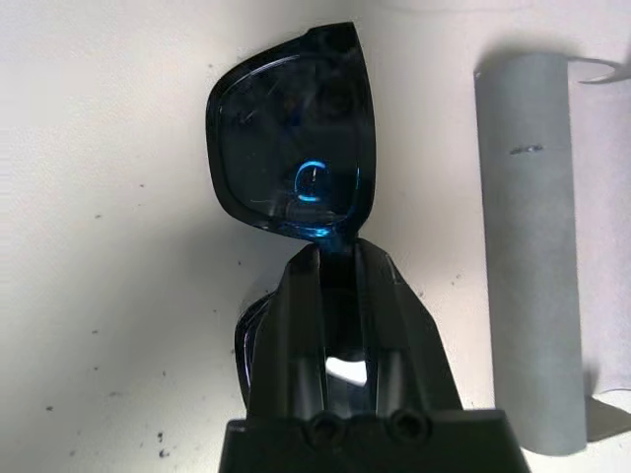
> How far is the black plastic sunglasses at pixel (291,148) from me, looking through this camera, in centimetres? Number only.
12.0
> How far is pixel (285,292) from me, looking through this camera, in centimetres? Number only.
10.2
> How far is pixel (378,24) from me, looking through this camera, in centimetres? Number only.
14.8
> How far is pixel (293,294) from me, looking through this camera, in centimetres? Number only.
10.0
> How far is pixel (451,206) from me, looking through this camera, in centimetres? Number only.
16.5
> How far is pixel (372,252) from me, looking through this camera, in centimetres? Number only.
11.7
